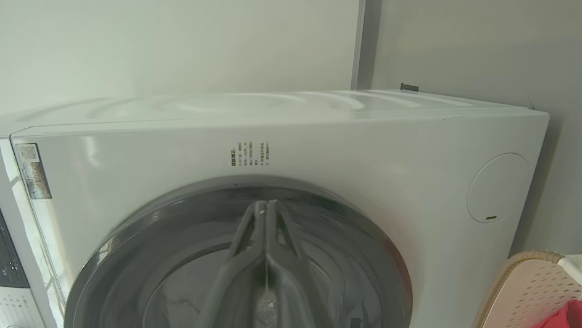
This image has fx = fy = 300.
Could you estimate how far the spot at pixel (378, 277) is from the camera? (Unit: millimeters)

433 millimeters

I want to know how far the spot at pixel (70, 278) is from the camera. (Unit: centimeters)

38.3 centimeters

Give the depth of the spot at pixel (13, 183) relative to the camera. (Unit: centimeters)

34.3 centimeters

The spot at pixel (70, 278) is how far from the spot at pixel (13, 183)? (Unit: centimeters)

14.1 centimeters

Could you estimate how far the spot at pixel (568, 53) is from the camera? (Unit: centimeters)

45.2 centimeters

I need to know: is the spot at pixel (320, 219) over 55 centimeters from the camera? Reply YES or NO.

NO

